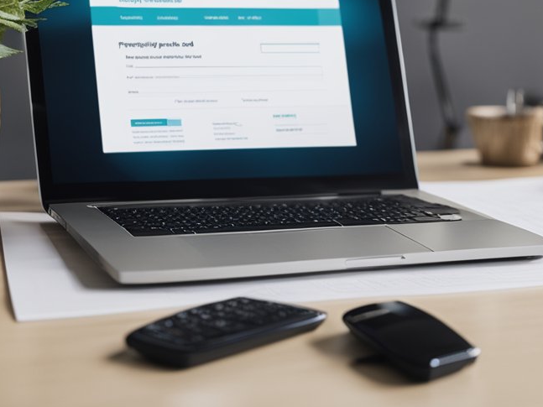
What distance separates the black remote control at column 221, row 331 from the camera?
=> It's roughly 0.761 metres from the lens.
What distance separates the laptop at column 232, row 116 from the camera?
=> It's roughly 1.074 metres from the lens.
What distance separates the laptop keyboard from the camera?
=> It's roughly 0.994 metres from the lens.
What distance separates point column 380, row 159 from the camera?
=> It's roughly 1.109 metres from the lens.
What distance separates point column 192, row 115 from the camera?
=> It's roughly 1.063 metres from the lens.
What distance separates point column 394, row 336 from the camera?
=> It's roughly 0.753 metres from the lens.
Distance, the laptop at column 232, row 116 to the laptop keyboard at column 277, row 214?
=> Close to 0.110 metres.
